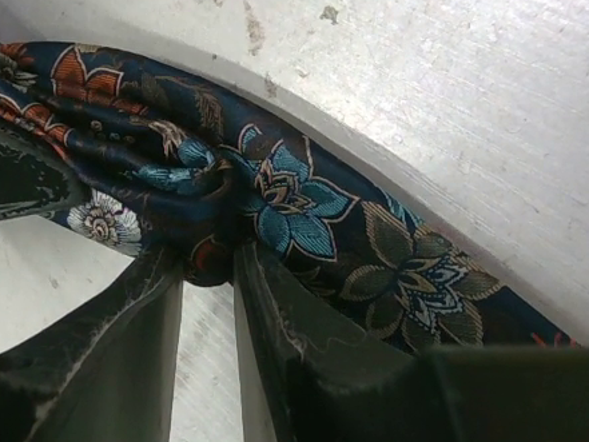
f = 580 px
**In three-dimensional space, how far apart are point (492, 34) and point (282, 301)?**
2.6 inches

**Which is farther out, point (62, 194) or point (160, 359)?**
Point (62, 194)

**What's the camera's distance to point (175, 234)?**
5.3 inches

**Is point (293, 198) further away from the camera than point (282, 301)?**
Yep

**Farther one, point (179, 122) or point (492, 34)?**
Point (179, 122)

